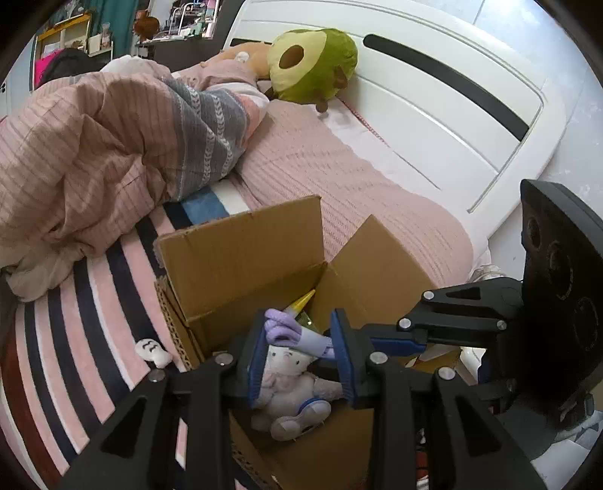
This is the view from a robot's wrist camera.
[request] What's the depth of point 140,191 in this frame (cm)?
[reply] about 27.4 cm
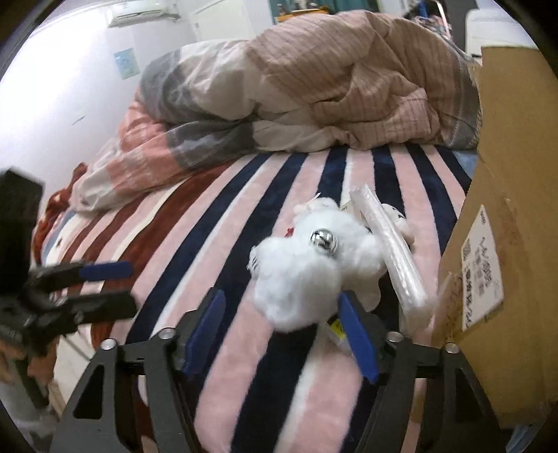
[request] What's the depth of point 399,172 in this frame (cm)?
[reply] about 25.4 cm
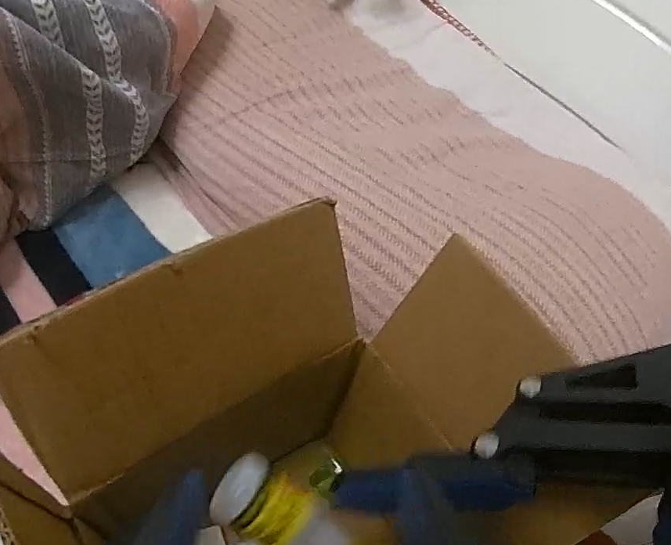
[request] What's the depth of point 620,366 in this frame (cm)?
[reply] about 13.6 cm
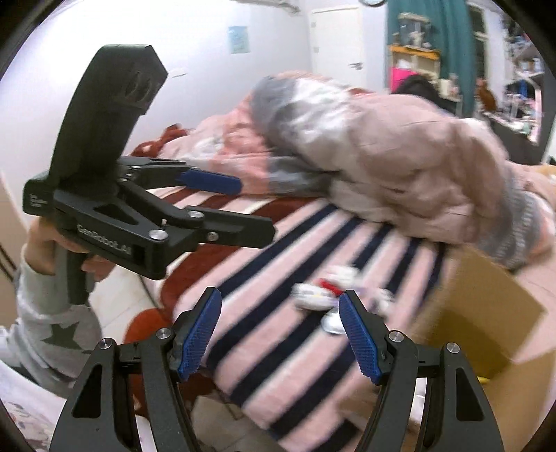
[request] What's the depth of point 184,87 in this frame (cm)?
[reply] about 175.2 cm
